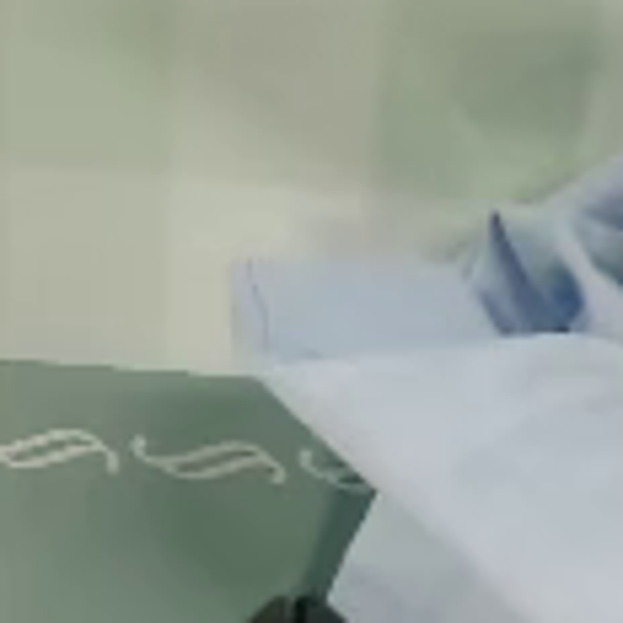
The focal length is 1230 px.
**Question:** How far away from the viewer does the point at (496, 126) sit? [metres] Reply in plain English.
**Answer:** 0.256 meters.

**Question:** Q: distance between the point at (201, 614) and the point at (496, 126)? [metres] Reply in plain English.
**Answer:** Around 0.130 meters.

**Question:** How far do you reckon the point at (464, 244) is from the point at (206, 110)? [metres] Reply in plain English.
**Answer:** Roughly 0.060 meters.

**Question:** What's the straight distance from the point at (400, 110) over to the point at (190, 158)? [metres] Reply in plain English.
**Answer:** Around 0.044 meters, point to point.

**Question:** From where this photo was taken, how far away is the point at (190, 158)? [metres] Reply in plain English.
**Answer:** About 0.258 meters.

